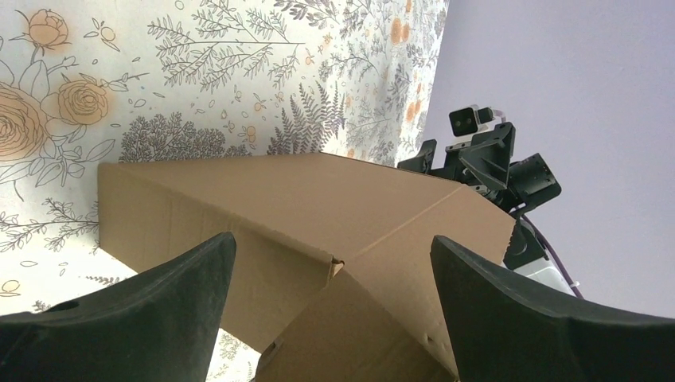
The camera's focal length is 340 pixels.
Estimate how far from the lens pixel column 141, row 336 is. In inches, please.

3.1 inches

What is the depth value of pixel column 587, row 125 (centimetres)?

68.8 centimetres

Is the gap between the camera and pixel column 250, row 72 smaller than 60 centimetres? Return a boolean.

true

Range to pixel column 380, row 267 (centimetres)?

14.7 centimetres

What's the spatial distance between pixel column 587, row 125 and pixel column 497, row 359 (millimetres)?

780 millimetres

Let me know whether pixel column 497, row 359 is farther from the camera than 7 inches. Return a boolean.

false

